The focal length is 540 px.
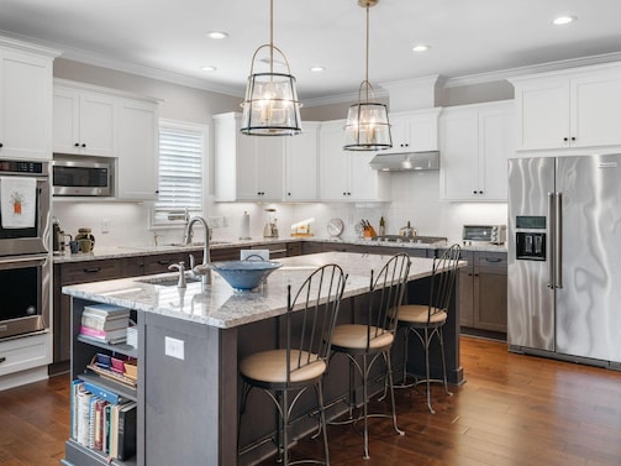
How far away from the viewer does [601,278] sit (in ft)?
14.9

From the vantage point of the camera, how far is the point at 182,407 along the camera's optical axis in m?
2.32

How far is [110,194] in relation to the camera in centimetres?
487

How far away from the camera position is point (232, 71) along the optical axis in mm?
5622

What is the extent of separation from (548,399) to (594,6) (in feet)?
9.10

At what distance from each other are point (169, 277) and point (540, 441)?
232cm

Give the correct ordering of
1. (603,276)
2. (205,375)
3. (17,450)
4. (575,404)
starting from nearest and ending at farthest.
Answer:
(205,375) < (17,450) < (575,404) < (603,276)

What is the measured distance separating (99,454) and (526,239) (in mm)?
3821

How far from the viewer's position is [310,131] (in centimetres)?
682

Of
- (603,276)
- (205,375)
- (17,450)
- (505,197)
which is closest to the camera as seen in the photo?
(205,375)

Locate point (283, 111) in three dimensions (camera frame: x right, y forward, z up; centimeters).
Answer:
(-14, 272, 61)

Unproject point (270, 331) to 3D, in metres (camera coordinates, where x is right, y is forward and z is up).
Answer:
(-0.22, 2.94, -0.53)

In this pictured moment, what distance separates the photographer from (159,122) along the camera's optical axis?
565cm

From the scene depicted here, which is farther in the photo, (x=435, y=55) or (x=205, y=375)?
(x=435, y=55)

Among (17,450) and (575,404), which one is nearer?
(17,450)

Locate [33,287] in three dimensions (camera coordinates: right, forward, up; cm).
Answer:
(-204, 390, -40)

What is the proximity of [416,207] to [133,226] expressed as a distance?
3.21 meters

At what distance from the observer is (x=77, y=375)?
282cm

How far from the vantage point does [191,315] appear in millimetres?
2197

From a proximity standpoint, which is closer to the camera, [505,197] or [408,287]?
[408,287]

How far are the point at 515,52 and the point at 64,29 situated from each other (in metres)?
3.94

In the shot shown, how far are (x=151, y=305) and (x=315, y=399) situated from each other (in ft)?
4.54

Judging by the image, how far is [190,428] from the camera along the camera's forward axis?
90.1 inches
